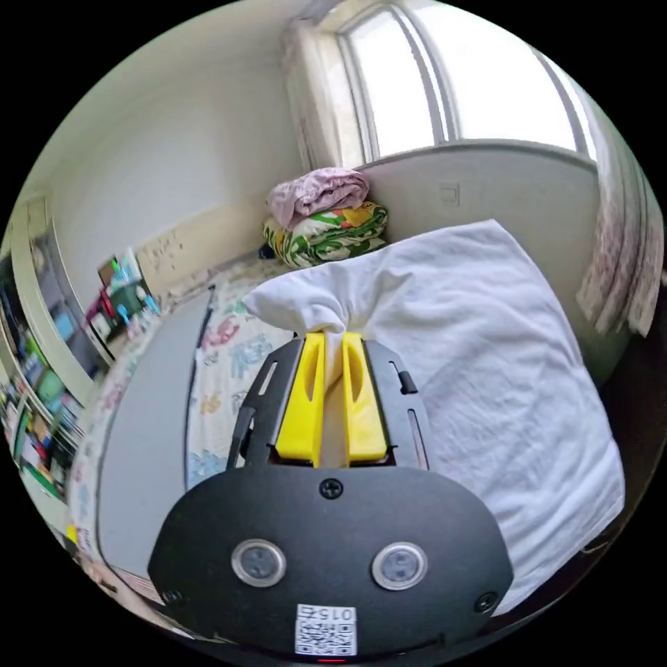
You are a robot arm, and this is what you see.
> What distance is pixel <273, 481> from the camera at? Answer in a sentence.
The distance from the camera to pixel <273, 481> is 1.8 inches.
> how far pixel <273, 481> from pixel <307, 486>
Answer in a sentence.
Going straight from pixel <273, 481> to pixel <307, 486> covers 0.4 inches.
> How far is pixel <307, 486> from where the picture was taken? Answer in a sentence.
From where the picture was taken, pixel <307, 486> is about 1.7 inches away.
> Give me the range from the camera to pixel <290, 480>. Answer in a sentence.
The depth at pixel <290, 480> is 1.8 inches.
